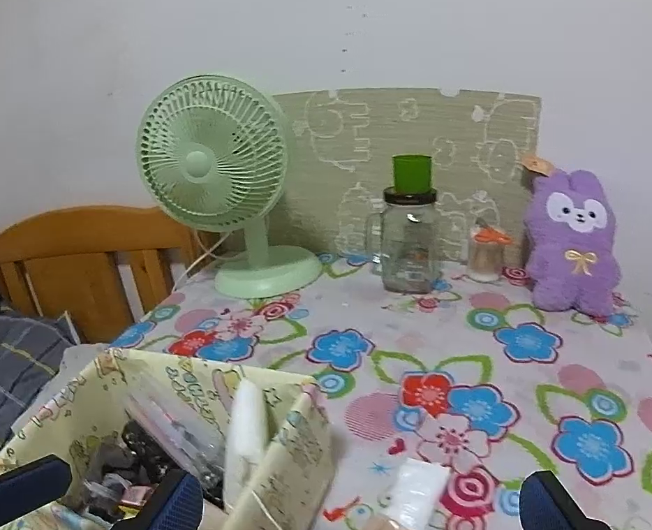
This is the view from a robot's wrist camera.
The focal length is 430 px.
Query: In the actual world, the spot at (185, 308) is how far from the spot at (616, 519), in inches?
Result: 23.5 in.
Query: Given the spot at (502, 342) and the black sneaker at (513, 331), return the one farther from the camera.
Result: I'd need a view that shows the black sneaker, and this one doesn't.
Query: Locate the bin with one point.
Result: (287, 466)
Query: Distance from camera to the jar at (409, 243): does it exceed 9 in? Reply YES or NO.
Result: YES.
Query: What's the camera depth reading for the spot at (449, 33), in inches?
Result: 22.6 in.
